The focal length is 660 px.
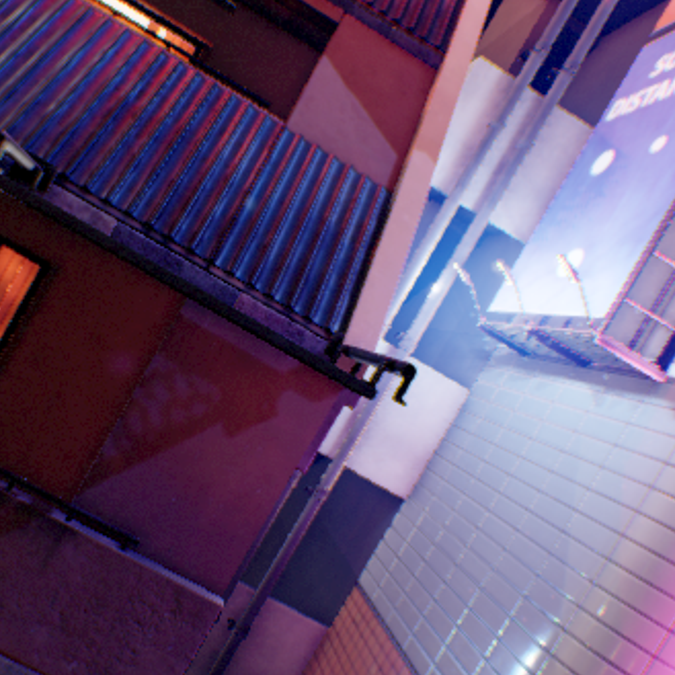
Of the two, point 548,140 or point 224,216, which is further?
point 548,140

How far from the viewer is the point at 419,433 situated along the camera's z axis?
11.3 meters

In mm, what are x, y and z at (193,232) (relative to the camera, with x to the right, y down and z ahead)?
(-1055, -754, 4628)

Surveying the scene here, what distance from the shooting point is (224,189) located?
4923 mm

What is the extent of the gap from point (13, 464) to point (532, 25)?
43.4ft

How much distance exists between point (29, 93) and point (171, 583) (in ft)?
12.1

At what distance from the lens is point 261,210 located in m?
5.02

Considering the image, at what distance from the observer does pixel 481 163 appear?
10739 millimetres

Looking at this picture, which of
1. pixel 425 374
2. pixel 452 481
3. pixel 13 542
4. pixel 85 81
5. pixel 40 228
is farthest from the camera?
pixel 425 374

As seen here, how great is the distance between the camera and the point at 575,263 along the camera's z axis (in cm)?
879

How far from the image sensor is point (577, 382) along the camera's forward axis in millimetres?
9090

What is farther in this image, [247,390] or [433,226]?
[433,226]

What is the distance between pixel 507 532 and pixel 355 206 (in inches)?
197

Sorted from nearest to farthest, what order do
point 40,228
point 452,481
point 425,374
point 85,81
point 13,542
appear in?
point 13,542
point 85,81
point 40,228
point 452,481
point 425,374

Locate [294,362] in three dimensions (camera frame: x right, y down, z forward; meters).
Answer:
(-0.34, 0.18, 4.78)

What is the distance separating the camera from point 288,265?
4.93 metres

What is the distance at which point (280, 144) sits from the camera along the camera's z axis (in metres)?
5.46

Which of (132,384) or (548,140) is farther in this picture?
(548,140)

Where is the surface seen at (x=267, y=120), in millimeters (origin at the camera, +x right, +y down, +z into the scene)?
(-619, -1815, 5501)

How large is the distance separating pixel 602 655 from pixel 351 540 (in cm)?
580

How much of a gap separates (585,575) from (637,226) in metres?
3.83

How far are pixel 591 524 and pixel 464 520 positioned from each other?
225cm

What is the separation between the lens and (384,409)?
11.1m
